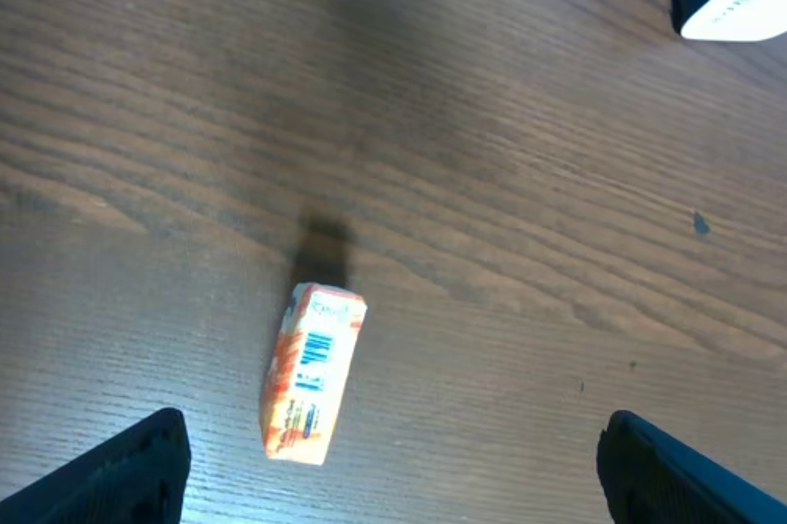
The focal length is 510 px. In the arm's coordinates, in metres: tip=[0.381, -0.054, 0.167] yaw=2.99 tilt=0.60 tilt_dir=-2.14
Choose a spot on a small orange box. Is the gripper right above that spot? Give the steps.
Small orange box: at (326, 313)
Spot straight below the gripper: (308, 362)
Gap right in the image ≈ 0.007 m
Gap up in the image ≈ 0.021 m
Image right, in the arm's axes = (cos(yaw), sin(yaw)) = (cos(2.99), sin(2.99)) = (-0.989, 0.151)
Image up, in the arm's axes = (-sin(yaw), cos(yaw)) = (-0.151, -0.989)
Move = gap right × image right + gap up × image up = 0.007 × (-0.989, 0.151) + 0.021 × (-0.151, -0.989) = (-0.010, -0.020) m
Goal = tip + move = (0.381, -0.054) + (-0.010, -0.020) = (0.371, -0.074) m
Length of the move = √((-0.010)² + (-0.020)²) = 0.022 m
Lined up (within 0.02 m)? 0.022 ≥ 0.02, so no
